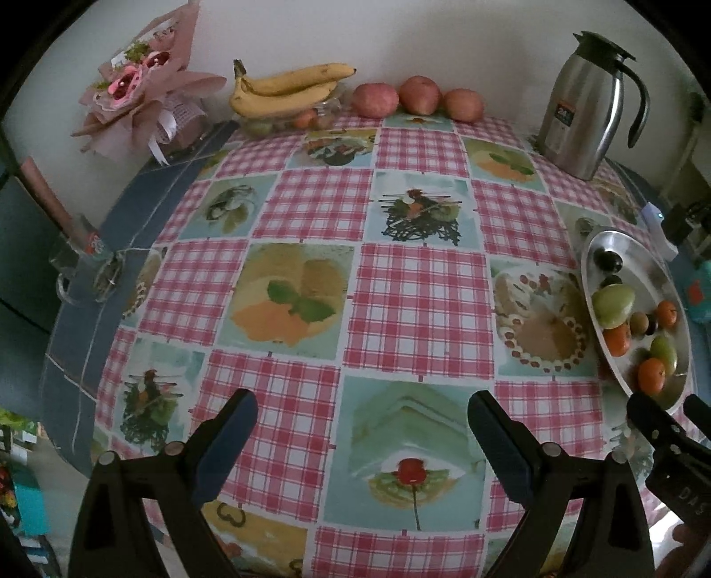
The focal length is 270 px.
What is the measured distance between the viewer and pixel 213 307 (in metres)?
0.242

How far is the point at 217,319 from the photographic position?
23.6 cm

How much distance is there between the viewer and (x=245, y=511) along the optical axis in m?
0.155

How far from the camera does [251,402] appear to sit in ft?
0.326

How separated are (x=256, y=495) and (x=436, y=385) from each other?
0.536 ft

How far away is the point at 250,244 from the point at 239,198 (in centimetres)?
9.5

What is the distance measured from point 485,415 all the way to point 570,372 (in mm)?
177

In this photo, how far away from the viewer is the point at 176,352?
22.3 cm

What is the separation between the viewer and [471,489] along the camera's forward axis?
0.157 metres

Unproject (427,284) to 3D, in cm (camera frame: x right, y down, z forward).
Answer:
(6.0, -2.5, 23.7)

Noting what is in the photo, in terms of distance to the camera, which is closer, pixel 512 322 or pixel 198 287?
pixel 512 322

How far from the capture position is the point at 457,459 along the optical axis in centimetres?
17.0

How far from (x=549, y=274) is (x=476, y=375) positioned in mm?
142

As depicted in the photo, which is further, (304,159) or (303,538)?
(304,159)

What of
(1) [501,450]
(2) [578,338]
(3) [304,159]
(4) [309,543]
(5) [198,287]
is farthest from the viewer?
(3) [304,159]

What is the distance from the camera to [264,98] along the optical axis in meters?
0.331

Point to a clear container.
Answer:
(285,122)

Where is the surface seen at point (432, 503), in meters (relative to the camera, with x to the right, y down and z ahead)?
(0.051, 0.136, 0.155)
